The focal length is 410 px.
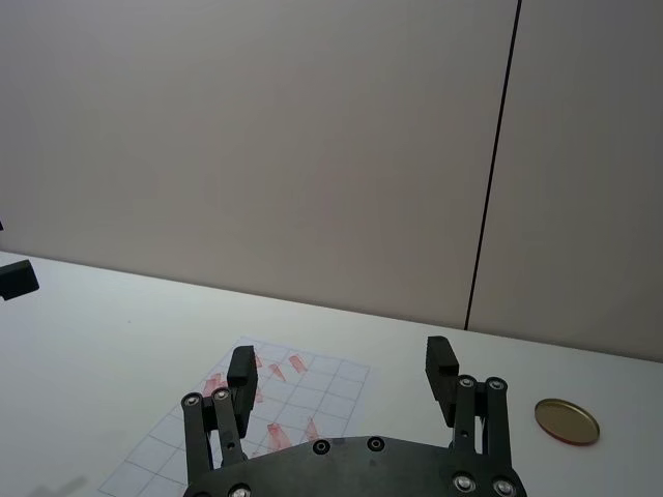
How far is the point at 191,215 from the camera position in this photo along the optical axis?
69.4 centimetres

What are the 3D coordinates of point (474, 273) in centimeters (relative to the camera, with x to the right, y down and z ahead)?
(21.1, 3.7, 59.3)

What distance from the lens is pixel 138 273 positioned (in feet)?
2.534

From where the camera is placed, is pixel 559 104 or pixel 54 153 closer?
pixel 559 104

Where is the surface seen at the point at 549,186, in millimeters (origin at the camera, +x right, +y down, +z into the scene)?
(279, -79, 516)

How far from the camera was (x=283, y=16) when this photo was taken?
20.77 inches

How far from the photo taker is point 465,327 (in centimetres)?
62.6

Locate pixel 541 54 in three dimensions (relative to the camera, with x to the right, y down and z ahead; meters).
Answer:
(0.242, -0.223, 0.464)

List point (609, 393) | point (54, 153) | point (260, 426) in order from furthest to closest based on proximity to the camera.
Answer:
1. point (54, 153)
2. point (609, 393)
3. point (260, 426)

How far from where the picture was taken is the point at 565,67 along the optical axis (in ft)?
1.516

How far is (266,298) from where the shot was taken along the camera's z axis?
0.693m

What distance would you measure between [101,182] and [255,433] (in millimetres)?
537

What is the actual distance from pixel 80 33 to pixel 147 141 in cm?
18.2

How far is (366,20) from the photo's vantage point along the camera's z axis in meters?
0.502

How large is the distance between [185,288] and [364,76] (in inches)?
18.11

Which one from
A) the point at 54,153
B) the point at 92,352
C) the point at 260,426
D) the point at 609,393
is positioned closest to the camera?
the point at 260,426

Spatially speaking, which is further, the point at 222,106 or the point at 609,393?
the point at 222,106

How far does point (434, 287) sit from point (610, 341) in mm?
253

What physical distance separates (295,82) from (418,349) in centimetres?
40.7

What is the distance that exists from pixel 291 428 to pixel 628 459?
1.163ft

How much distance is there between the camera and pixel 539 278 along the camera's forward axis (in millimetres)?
565

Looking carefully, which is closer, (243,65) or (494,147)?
(494,147)

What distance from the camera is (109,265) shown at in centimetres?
79.8
